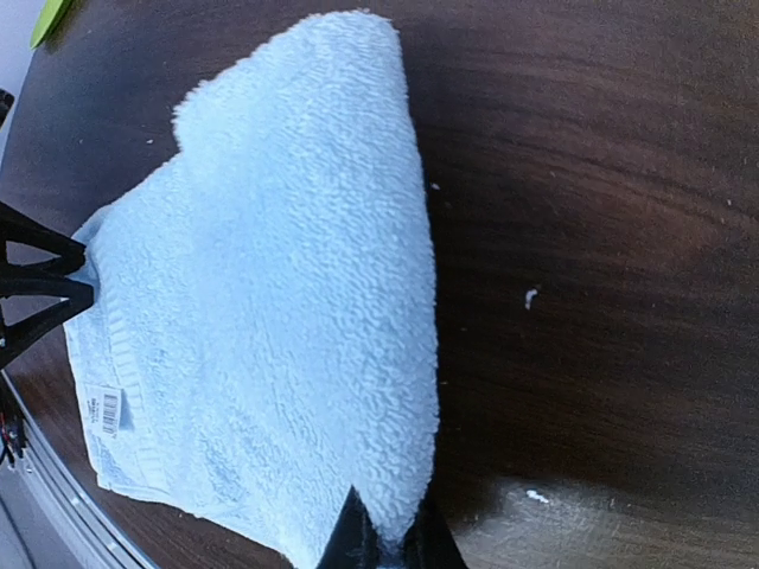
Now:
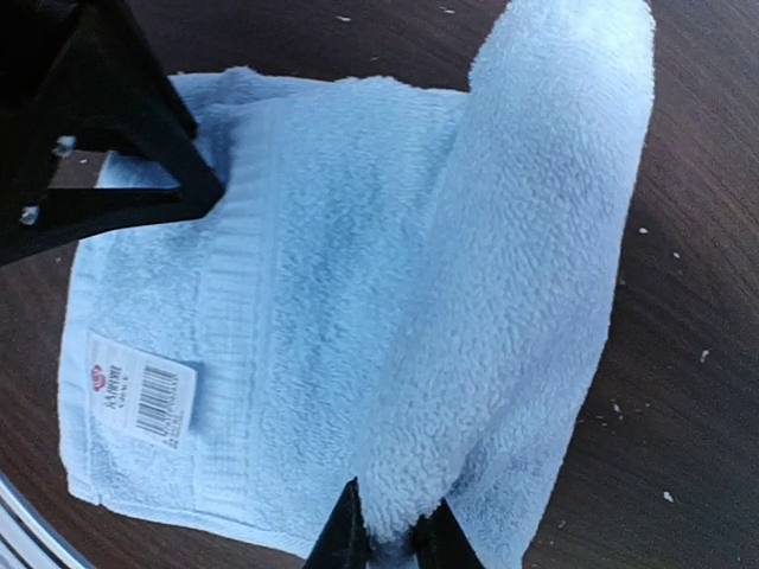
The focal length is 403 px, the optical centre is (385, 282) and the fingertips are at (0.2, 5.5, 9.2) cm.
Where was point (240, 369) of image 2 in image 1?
[134, 388]
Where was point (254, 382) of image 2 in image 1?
[142, 396]
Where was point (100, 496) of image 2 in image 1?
[109, 483]
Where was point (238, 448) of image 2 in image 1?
[150, 440]
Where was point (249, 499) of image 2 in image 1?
[164, 476]
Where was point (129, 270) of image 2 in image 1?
[87, 345]
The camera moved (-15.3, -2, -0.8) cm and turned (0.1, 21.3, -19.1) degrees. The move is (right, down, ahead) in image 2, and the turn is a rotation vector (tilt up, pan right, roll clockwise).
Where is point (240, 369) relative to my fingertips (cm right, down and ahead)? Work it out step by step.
Same point in image 1: (134, 388)
Lens distortion: too large to triangulate
Depth: about 12.4 cm
Right of the camera: about -4.8 cm
Down from the camera: about 2.8 cm
Offset = (right, down, depth) - fingertips = (-4.8, 2.8, 12.4) - (0.2, 5.5, 9.2) = (-5.0, -2.7, 3.2) cm
Between the fingers? no
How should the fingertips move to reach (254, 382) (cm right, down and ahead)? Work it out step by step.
Same point in image 1: (142, 396)
Lens distortion: too large to triangulate
Depth: about 12.5 cm
Right of the camera: about -4.3 cm
Down from the camera: about 3.3 cm
Offset = (right, down, depth) - fingertips = (-4.3, 3.3, 12.5) - (0.2, 5.5, 9.2) = (-4.5, -2.2, 3.3) cm
Between the fingers? no
